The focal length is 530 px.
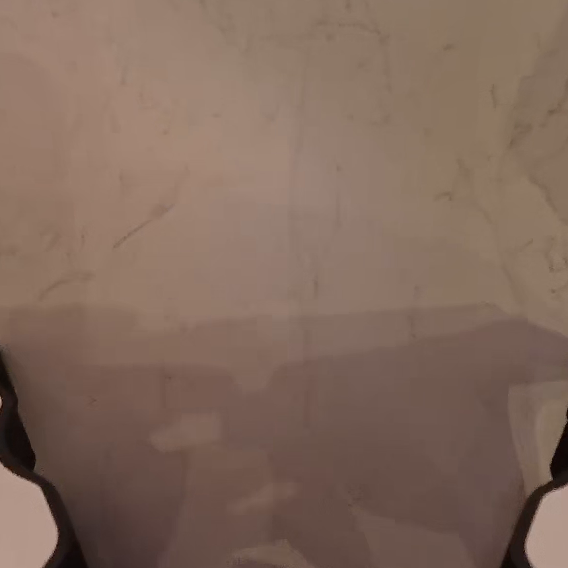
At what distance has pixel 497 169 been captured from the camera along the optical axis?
0.479 ft

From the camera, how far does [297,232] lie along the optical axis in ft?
0.467

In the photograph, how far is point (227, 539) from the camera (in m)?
0.122

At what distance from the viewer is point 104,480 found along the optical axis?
4.97 inches

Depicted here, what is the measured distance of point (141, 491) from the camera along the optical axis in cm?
12.6

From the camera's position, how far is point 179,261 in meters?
0.141

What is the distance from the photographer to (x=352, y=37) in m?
0.157

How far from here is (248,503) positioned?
0.408 ft

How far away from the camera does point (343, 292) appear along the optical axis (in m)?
0.138
